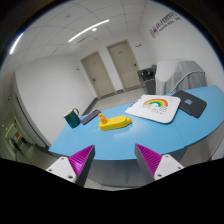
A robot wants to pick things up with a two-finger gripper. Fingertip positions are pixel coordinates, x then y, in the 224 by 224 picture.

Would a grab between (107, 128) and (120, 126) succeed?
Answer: No

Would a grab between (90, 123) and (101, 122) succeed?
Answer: No

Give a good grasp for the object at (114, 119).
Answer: [[98, 122], [108, 116]]

